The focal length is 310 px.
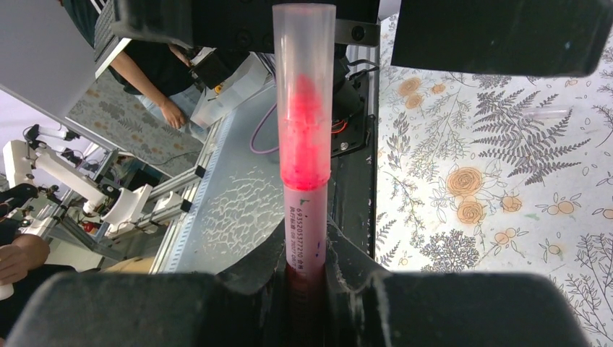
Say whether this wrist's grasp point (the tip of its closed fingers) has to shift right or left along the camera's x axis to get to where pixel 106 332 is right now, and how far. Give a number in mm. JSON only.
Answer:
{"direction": "left", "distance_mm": 19}

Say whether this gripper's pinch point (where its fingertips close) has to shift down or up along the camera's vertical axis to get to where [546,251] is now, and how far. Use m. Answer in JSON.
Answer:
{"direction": "down", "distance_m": 0.048}

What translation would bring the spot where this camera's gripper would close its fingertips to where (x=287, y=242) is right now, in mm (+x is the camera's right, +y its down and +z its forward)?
(-5, 0, -62)

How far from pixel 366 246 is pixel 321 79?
1.186 feet

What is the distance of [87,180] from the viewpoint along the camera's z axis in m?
0.884

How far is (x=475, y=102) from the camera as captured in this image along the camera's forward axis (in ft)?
1.360

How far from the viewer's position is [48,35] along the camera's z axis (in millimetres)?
1842

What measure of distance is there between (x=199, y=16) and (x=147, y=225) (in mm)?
891

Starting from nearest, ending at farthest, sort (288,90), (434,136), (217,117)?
(288,90) < (434,136) < (217,117)

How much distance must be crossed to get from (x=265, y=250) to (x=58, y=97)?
235.6 centimetres

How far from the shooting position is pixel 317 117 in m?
0.065

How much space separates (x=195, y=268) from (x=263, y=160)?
0.259 m

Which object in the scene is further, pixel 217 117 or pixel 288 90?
pixel 217 117

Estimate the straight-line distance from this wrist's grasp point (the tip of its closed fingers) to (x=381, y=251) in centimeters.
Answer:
26.1

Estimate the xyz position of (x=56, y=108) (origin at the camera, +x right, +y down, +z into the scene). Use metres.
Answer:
(-1.505, -0.411, 1.839)

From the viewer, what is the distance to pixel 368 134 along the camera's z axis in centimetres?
50.8

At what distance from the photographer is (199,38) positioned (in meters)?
0.117

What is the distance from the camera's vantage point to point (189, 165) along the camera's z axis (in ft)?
7.715

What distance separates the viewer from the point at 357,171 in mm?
482

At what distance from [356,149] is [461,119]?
6.28 inches

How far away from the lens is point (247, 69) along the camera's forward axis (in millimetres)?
883

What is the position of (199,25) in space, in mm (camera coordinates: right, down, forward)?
(-41, -56, 114)

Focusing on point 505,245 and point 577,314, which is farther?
point 505,245

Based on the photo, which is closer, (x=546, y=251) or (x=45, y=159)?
(x=546, y=251)

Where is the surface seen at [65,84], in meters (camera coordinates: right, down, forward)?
(-1.487, -0.566, 1.883)

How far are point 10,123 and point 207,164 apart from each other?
2.748 meters

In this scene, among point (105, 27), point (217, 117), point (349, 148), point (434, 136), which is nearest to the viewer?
point (434, 136)
